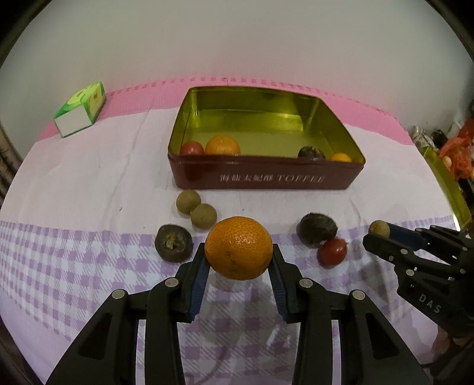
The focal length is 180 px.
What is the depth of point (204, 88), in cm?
25.5
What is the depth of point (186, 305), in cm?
6.7
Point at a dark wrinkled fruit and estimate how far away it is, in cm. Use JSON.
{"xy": [173, 241], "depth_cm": 14.6}
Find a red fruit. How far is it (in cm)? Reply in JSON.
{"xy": [333, 251], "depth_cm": 15.2}
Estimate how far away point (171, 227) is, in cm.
15.7
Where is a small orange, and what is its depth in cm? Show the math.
Position in the image: (239, 246)
Edges: (210, 230), (268, 265)
Size in the image = sqrt((268 - 210)**2 + (265 - 230)**2) = 68 px
Physical size ~ 3.8 cm
Distance = focal length * physical size / size in the image = 180 * 3.8 / 68 = 10.1 cm
